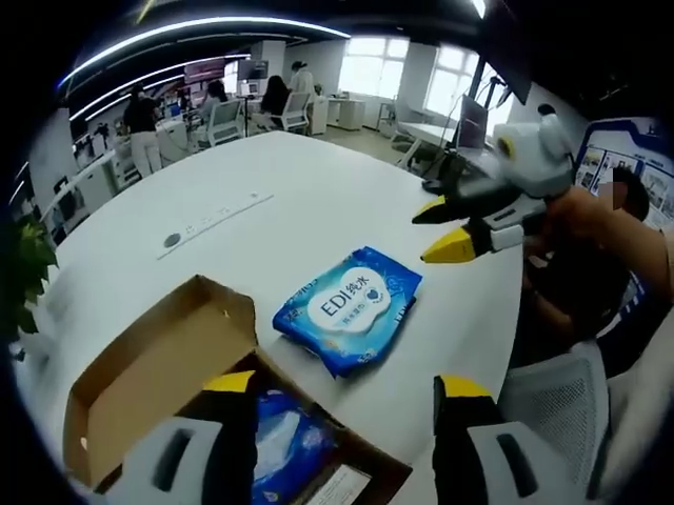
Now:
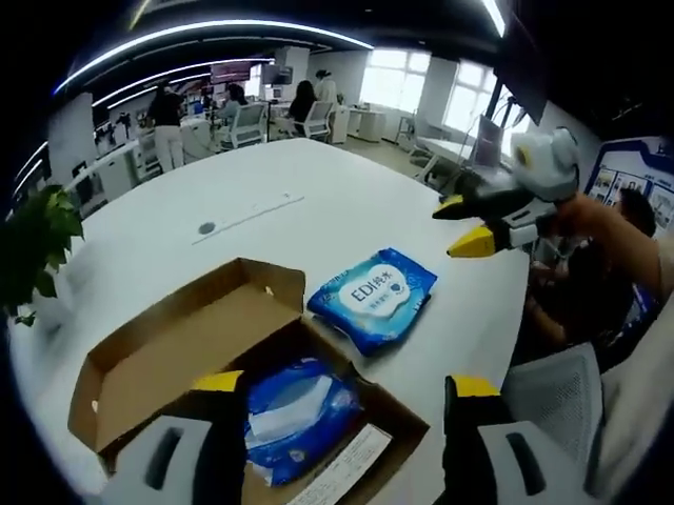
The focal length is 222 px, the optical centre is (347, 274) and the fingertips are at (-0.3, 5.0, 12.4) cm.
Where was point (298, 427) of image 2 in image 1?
[267, 470]
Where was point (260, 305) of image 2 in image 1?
[220, 329]
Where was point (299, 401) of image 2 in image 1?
[266, 441]
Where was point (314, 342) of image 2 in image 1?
[274, 376]
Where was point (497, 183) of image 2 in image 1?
[482, 171]
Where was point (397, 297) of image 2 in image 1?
[375, 306]
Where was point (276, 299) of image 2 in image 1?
[233, 324]
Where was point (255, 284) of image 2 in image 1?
[215, 304]
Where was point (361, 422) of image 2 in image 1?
[335, 463]
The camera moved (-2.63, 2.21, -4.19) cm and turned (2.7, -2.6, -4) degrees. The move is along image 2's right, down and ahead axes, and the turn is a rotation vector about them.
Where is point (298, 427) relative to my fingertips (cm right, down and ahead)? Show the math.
In image 1: (267, 470)
Lens distortion: too large to triangulate
Depth ≈ 14.7 cm
Right of the camera ≈ -4.0 cm
Down from the camera ≈ 12.6 cm
Offset = (right, down, depth) - fingertips = (-4.0, 12.6, 14.7) - (-0.3, 5.0, 12.4) = (-3.7, 7.6, 2.3) cm
Between the fingers? no
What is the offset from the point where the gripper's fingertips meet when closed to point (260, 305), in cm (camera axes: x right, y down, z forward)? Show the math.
In image 1: (220, 329)
Lens distortion: too large to triangulate
Depth ≈ 22.9 cm
Right of the camera ≈ -9.5 cm
Down from the camera ≈ 3.5 cm
Offset = (right, down, depth) - fingertips = (-9.5, 3.5, 22.9) - (-0.3, 5.0, 12.4) = (-9.2, -1.5, 10.5) cm
Between the fingers? no
